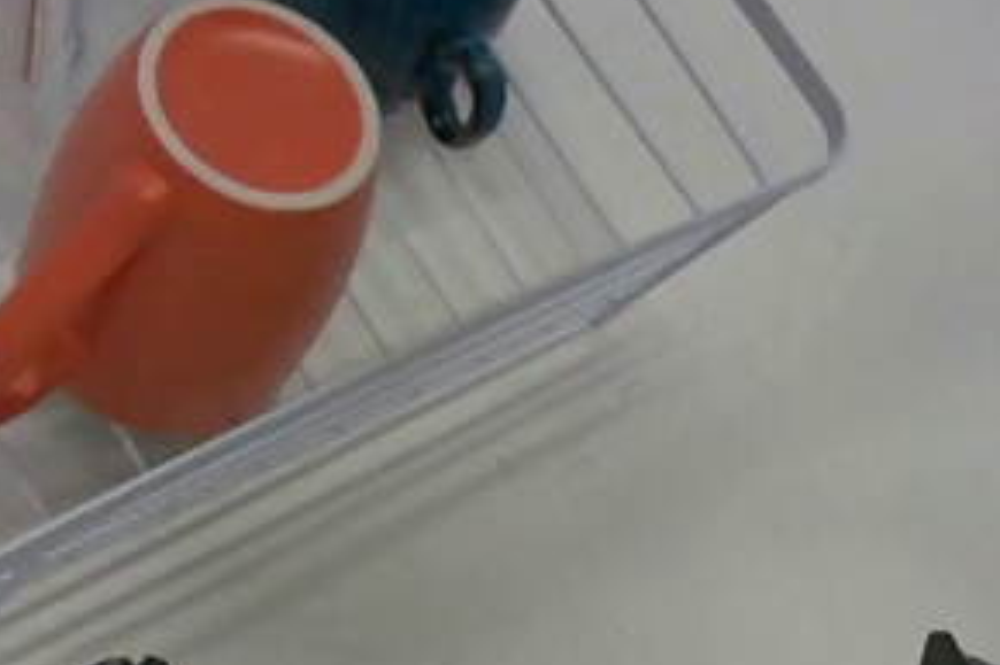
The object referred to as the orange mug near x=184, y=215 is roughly 10.6 cm long.
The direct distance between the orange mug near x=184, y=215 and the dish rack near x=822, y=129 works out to 36.2 cm.
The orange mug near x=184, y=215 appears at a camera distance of 29.1 cm.
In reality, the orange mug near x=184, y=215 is 7.0 cm wide.
